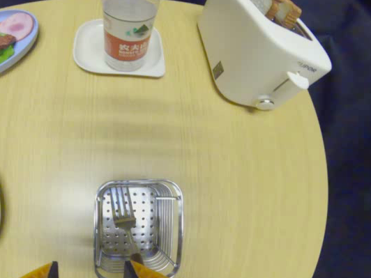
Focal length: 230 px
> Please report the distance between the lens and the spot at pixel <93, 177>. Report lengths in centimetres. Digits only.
26.3
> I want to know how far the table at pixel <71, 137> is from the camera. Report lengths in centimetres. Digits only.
27.0
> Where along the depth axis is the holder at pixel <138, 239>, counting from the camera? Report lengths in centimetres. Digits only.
25.6
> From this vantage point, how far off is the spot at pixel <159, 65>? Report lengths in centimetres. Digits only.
34.2
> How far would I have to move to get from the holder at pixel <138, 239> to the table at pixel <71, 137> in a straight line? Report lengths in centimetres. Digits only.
17.9
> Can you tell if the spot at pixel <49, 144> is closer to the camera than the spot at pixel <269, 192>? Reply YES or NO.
YES.
